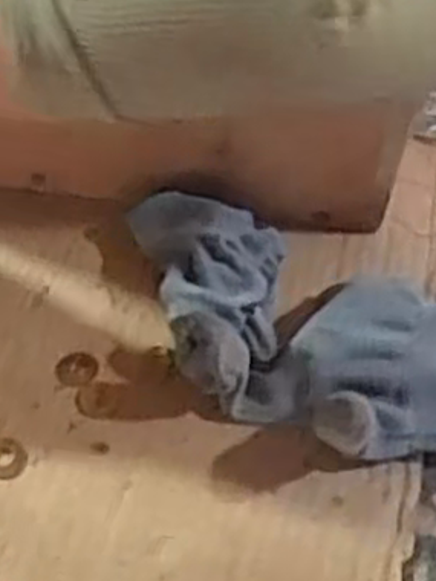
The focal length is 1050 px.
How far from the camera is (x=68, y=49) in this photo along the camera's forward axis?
0.355 meters

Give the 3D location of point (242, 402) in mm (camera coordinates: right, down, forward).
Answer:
(11, 50, 493)

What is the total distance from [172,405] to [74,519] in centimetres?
7.0

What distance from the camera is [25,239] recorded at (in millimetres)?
566

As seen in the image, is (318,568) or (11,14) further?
(318,568)

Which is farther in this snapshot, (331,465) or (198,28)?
(331,465)

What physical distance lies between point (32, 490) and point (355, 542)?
138mm

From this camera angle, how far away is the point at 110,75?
36.1 cm

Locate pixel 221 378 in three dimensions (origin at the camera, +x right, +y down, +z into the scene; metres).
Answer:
(0.001, 0.038, 0.473)

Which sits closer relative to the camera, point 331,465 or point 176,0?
point 176,0

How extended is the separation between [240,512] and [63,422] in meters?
0.089

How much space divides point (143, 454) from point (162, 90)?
0.603 feet

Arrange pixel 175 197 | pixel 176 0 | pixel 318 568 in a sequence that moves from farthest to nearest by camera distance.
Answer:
pixel 175 197
pixel 318 568
pixel 176 0

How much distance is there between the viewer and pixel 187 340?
48.8 centimetres

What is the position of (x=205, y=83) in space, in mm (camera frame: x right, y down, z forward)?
(-4, -71, 357)

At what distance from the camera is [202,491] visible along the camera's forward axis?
469 millimetres

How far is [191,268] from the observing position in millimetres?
509

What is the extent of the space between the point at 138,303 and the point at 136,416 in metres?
0.064

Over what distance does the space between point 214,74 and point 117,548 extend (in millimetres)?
207

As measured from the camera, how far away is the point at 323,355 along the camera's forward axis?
1.624 feet

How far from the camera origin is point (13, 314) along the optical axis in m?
0.521

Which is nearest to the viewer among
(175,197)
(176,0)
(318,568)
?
(176,0)

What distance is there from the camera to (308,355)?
494 millimetres
